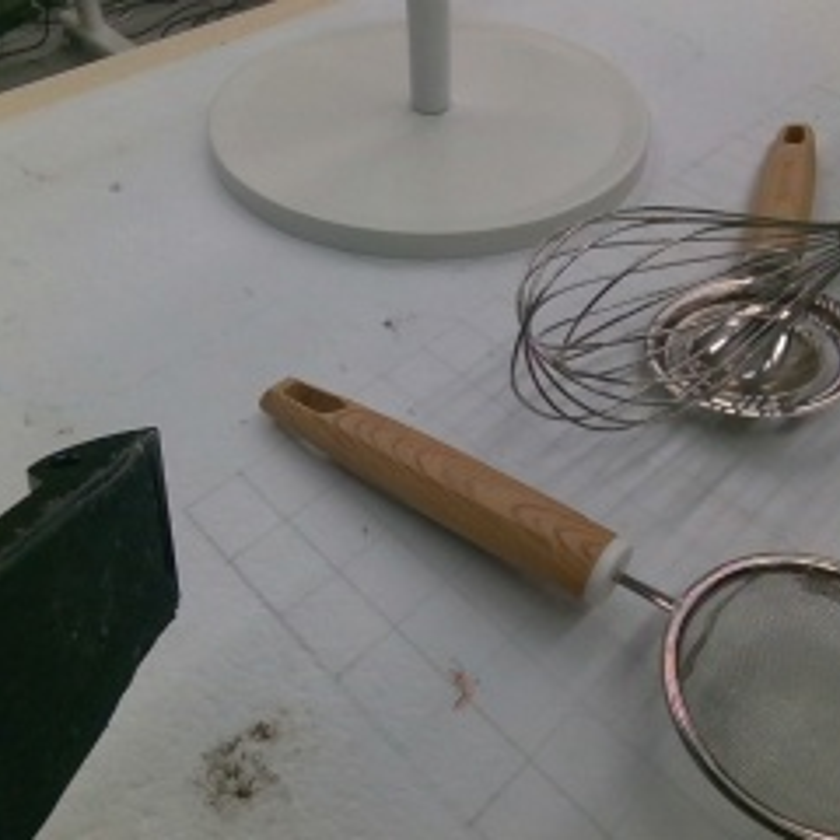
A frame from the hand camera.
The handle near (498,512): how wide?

1.9 centimetres

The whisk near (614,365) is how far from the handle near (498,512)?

9.2 centimetres

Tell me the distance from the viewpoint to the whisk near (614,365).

26.8 centimetres

